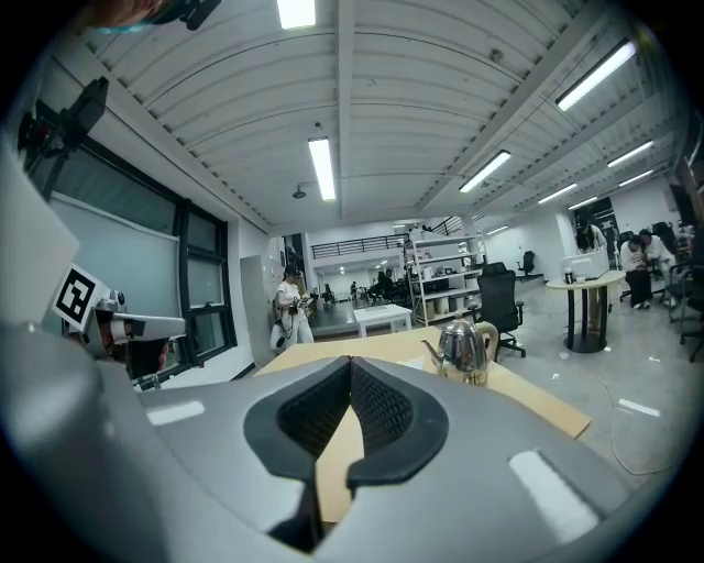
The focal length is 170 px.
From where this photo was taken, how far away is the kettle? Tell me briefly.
The kettle appears at a camera distance of 0.4 meters.
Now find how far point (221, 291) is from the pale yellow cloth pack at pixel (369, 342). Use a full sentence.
I'd need a view that shows the pale yellow cloth pack, and this one doesn't.
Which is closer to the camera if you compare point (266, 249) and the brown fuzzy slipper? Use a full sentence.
I don't see any brown fuzzy slipper in this image.
